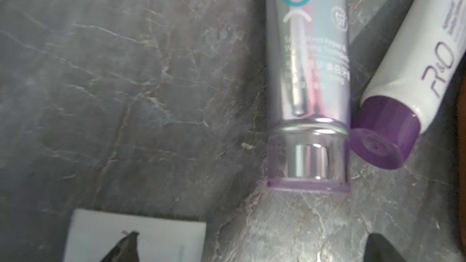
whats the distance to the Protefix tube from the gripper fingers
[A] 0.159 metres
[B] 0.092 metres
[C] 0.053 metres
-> [B]
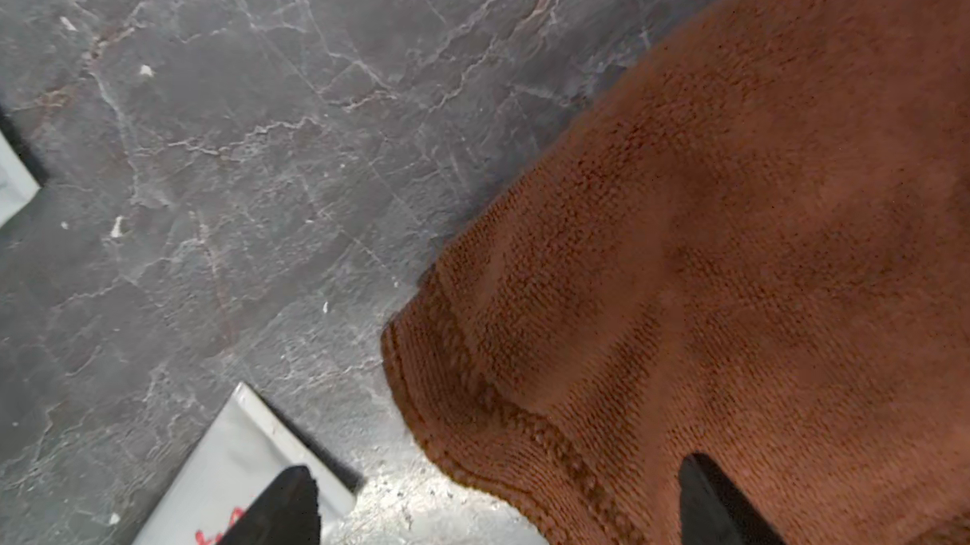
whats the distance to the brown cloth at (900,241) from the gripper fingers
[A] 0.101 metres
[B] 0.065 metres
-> [A]
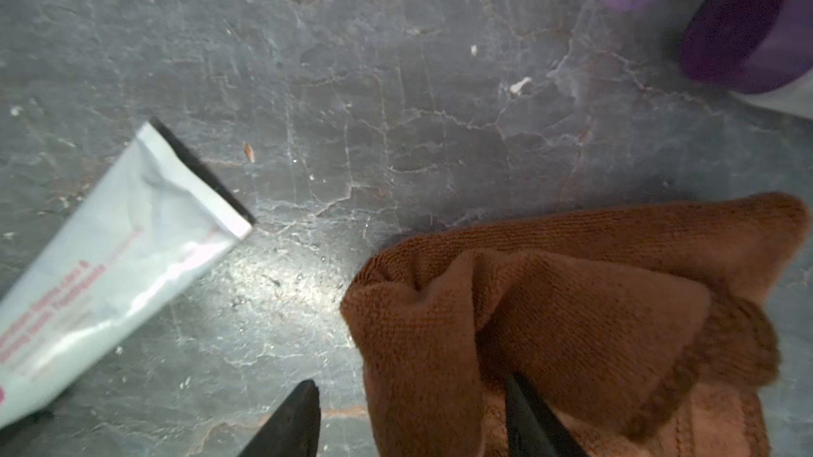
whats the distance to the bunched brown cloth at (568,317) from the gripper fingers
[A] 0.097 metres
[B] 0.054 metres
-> [B]
